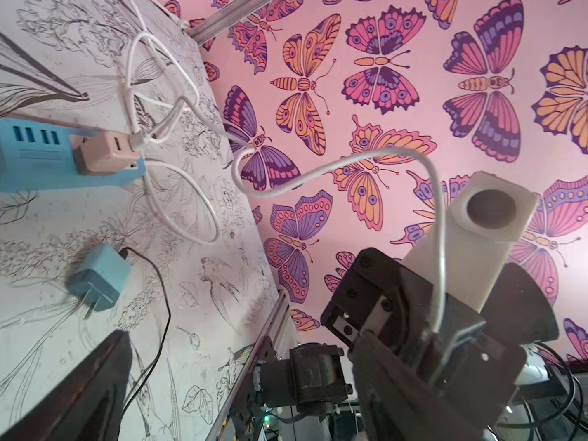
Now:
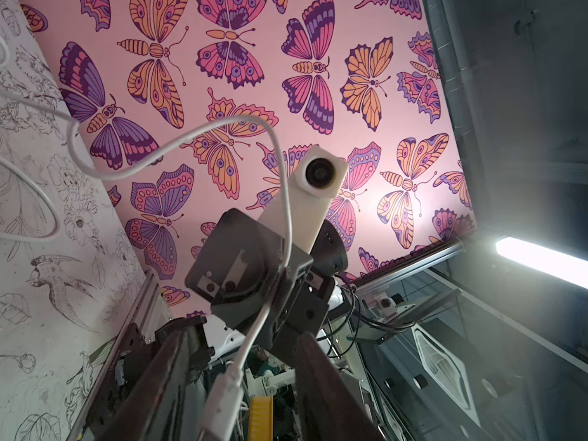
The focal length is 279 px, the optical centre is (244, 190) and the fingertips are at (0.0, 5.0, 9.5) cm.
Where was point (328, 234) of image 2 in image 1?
[521, 288]
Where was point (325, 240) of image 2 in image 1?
[516, 294]
